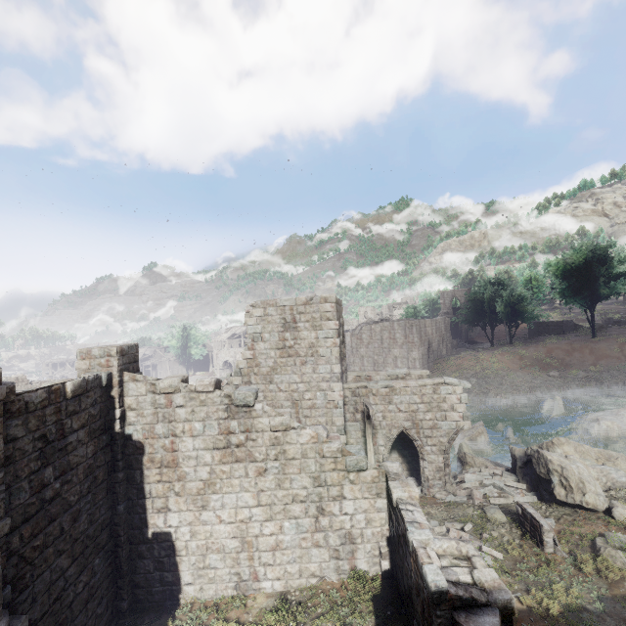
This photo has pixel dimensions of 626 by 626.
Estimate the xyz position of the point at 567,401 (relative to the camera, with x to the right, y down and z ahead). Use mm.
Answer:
(25439, 8838, 31250)

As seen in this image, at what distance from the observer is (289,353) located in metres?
15.2

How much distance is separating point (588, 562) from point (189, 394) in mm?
13376

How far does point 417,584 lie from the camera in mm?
6082

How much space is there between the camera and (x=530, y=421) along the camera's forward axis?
28.7 metres

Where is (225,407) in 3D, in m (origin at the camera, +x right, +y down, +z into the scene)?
(-2.89, 3.11, 10.33)

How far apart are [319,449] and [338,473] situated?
3.36ft

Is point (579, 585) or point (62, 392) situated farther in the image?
point (579, 585)

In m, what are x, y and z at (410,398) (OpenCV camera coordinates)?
(4.81, 4.23, 15.48)

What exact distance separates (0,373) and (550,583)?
15.1m

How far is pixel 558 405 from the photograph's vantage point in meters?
29.8

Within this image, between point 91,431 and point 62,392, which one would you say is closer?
point 62,392

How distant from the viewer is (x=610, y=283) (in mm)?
36125

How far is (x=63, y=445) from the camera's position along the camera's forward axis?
8.19 metres

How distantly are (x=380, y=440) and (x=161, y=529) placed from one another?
9947mm

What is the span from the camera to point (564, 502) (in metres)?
11.9

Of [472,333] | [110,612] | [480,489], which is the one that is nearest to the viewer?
[110,612]

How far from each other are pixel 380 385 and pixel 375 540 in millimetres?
6738

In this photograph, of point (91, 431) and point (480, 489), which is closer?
point (91, 431)

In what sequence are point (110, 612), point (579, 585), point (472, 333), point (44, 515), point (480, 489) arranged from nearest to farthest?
point (44, 515), point (579, 585), point (110, 612), point (480, 489), point (472, 333)

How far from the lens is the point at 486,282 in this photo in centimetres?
6194

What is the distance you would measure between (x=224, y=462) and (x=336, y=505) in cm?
395

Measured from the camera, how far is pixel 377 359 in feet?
143
